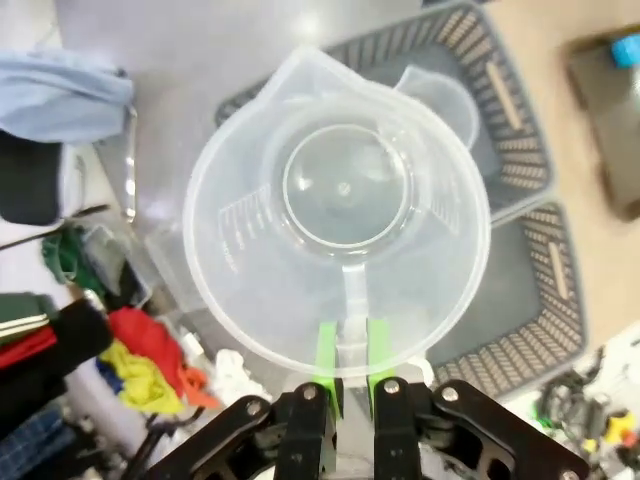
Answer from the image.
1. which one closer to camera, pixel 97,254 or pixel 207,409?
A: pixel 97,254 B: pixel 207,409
A
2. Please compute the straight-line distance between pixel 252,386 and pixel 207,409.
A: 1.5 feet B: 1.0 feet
B
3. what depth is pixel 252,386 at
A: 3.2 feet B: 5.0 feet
B
